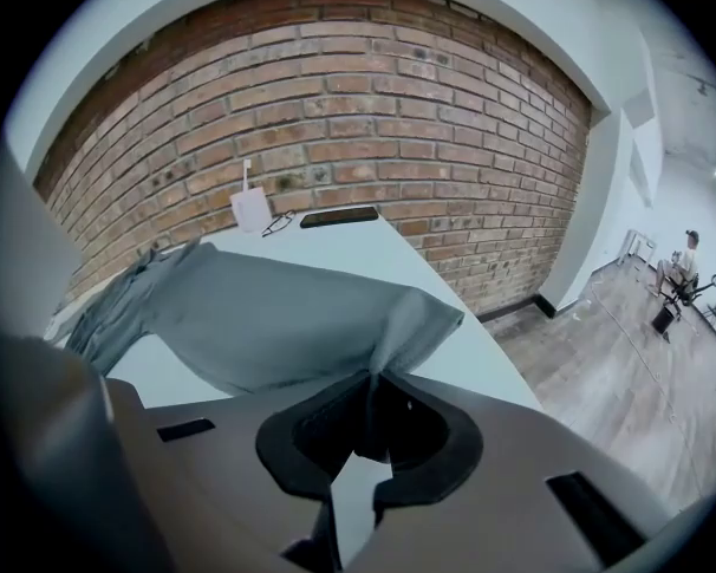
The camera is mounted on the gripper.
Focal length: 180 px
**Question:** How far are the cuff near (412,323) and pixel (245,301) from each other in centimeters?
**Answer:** 17.5 cm.

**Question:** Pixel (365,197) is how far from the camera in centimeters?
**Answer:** 47.9 cm.

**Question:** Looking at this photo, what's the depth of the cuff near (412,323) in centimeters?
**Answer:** 14.2 cm.

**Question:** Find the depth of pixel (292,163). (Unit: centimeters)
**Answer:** 39.6 cm.

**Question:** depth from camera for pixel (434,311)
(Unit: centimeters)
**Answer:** 14.5 cm.

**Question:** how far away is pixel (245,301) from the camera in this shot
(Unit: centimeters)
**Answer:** 18.1 cm.

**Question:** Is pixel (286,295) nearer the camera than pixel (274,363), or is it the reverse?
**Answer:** Pixel (274,363).

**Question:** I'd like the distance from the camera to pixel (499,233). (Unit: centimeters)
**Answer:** 61.4 cm.

